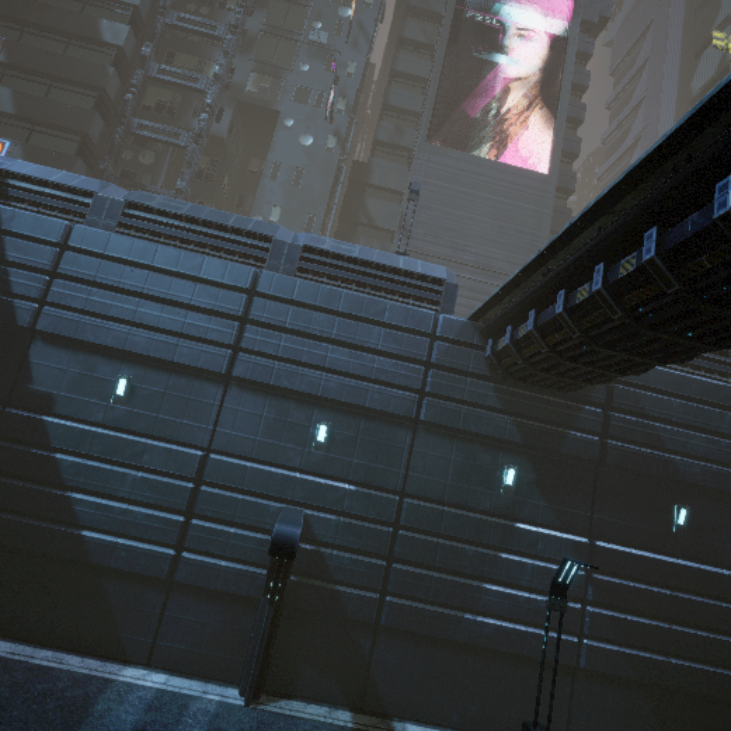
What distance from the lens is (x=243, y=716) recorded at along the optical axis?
35.1ft

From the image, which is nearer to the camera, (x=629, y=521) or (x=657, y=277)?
(x=657, y=277)

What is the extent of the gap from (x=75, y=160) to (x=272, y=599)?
83.9 feet

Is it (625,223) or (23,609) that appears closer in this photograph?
(625,223)

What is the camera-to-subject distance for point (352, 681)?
40.6 ft

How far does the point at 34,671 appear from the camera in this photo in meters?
10.4

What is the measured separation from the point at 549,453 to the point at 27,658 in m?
15.6

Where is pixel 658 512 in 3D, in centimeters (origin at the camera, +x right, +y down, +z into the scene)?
(931, 471, 1452)

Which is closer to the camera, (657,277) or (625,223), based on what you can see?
(657,277)

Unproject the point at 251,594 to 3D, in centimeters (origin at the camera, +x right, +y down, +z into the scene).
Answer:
(-321, 644, 1232)

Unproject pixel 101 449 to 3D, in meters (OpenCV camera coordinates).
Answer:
(-7.64, 2.44, 12.63)

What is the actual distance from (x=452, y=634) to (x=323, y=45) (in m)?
35.4

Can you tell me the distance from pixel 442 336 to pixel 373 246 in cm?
1747

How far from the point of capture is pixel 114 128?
2602cm

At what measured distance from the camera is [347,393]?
13.9 meters

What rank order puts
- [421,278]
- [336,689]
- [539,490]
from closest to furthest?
[336,689] < [539,490] < [421,278]

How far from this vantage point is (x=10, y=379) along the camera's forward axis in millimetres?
12921

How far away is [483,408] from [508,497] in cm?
283

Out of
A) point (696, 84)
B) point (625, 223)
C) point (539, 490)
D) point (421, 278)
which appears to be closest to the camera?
point (625, 223)

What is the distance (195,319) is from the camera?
45.2ft

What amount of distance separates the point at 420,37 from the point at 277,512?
36.7 meters

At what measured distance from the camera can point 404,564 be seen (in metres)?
13.2

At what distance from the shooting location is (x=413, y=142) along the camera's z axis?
32.6m
